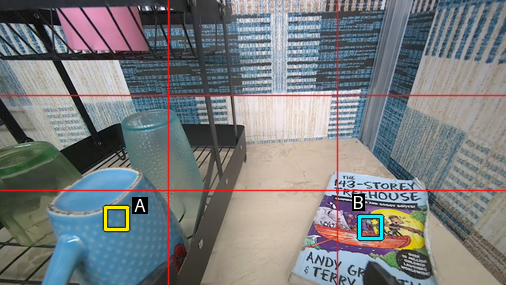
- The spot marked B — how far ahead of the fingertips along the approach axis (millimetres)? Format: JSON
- {"value_mm": 121}
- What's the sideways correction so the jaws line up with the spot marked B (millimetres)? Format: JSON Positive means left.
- {"left_mm": -122}
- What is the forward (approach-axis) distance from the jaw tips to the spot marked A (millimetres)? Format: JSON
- {"value_mm": 41}
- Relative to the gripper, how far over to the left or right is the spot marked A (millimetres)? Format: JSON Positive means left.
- {"left_mm": 107}
